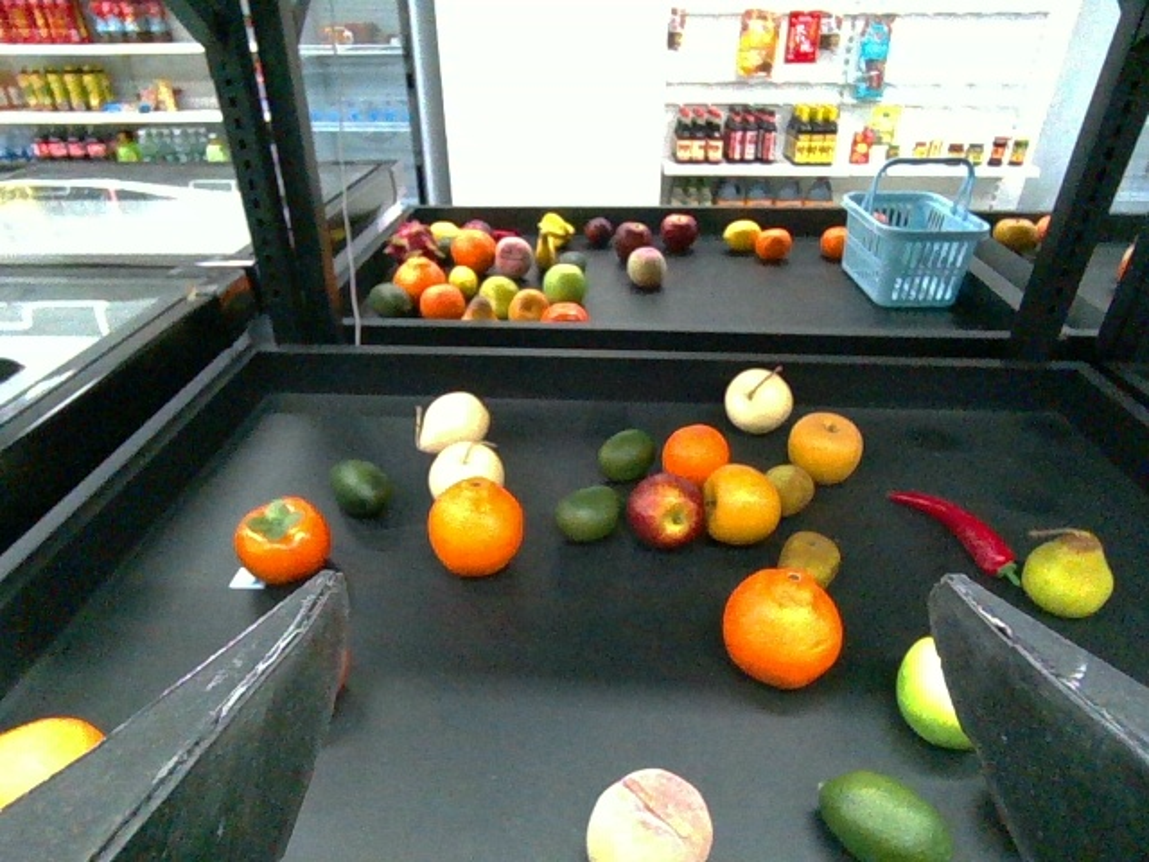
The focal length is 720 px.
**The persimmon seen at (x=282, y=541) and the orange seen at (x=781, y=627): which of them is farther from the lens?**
The persimmon.

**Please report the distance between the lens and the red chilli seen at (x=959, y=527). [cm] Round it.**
Approx. 76 cm.

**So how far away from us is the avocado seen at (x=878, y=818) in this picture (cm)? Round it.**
Approx. 46 cm.

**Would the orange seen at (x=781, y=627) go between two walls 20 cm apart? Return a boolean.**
True

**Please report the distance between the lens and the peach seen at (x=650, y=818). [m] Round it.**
Approx. 0.46 m.

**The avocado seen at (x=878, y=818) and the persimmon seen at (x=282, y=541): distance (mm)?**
Approx. 554 mm.

